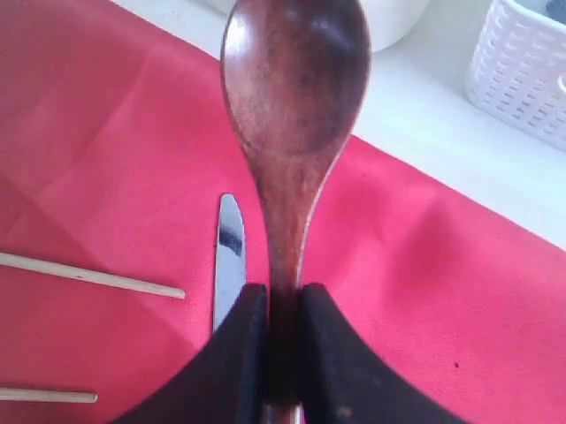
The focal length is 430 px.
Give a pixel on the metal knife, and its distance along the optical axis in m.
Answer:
[228,256], 0.244 m

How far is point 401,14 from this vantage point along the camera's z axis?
23.9cm

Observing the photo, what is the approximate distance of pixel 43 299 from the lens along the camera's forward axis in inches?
9.97

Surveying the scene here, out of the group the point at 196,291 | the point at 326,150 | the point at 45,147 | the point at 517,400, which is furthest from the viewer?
the point at 45,147

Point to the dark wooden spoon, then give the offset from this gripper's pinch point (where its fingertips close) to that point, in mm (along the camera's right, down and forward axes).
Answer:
[296, 116], offset (4, -50, -21)

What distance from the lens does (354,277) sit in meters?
0.231

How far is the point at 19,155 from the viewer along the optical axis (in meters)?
0.278

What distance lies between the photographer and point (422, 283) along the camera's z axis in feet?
0.737

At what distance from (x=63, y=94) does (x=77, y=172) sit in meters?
0.056

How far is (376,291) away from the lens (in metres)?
0.227

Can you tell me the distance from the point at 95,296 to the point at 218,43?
0.174 metres

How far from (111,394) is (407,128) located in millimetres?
220

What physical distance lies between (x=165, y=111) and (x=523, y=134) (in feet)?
0.689

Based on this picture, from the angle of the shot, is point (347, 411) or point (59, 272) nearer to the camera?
point (347, 411)

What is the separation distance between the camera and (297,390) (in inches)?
3.93

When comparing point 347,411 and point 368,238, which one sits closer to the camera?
point 347,411

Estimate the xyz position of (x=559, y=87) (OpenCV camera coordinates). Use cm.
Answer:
(12.2, -4.7, 19.4)

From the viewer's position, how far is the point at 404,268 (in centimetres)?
22.8

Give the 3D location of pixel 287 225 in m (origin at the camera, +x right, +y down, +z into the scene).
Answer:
(0.001, 0.007, 0.100)

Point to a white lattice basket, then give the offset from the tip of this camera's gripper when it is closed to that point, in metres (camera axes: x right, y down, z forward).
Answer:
[522,71], offset (0.109, -0.088, 0.079)
